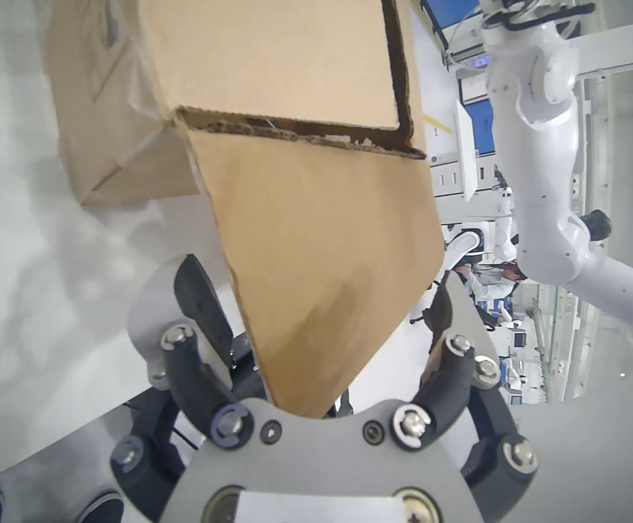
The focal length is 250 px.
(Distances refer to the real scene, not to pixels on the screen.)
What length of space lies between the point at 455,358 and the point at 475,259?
214.5 centimetres

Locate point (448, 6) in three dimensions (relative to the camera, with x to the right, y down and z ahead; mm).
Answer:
(1780, -3462, 2953)

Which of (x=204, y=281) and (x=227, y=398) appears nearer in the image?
(x=227, y=398)

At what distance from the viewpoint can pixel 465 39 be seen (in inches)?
144.86

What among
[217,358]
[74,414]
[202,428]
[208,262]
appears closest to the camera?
[202,428]

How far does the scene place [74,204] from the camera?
0.546 feet

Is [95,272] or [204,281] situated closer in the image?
[204,281]

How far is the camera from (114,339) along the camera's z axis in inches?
7.24

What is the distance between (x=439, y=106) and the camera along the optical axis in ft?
11.82

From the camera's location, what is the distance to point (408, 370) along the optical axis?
2.60 metres

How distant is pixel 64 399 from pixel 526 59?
565 mm

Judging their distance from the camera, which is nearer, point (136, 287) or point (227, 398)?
point (227, 398)

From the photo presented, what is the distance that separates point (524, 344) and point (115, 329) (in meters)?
6.37

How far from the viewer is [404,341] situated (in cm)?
246.5

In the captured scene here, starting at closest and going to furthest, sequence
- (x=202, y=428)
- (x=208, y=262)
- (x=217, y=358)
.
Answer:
(x=202, y=428)
(x=217, y=358)
(x=208, y=262)

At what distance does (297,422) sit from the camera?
0.200 feet

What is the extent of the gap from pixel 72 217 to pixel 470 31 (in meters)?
5.56

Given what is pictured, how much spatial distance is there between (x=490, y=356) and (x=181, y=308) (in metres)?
0.11

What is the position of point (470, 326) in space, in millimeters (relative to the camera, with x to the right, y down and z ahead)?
(58, 25, 89)

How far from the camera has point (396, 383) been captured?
93.61 inches

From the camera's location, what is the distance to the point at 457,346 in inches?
3.08

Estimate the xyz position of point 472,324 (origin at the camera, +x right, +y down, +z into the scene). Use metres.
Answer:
(0.059, 0.024, 0.090)

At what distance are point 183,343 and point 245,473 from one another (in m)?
0.04
